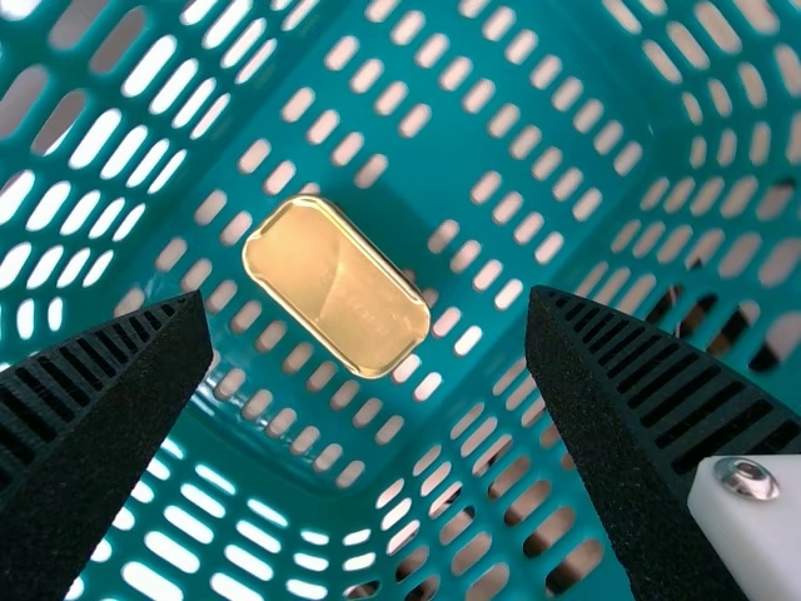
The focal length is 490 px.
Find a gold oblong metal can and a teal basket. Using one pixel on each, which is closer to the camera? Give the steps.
Gold oblong metal can: at (307, 256), depth ≈ 22.3 cm
Teal basket: at (596, 149), depth ≈ 28.5 cm
Comparison: 22.3 < 28.5
Closer to the camera: gold oblong metal can
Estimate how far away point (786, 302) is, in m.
0.178
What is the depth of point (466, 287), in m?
0.289
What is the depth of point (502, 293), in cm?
29.2
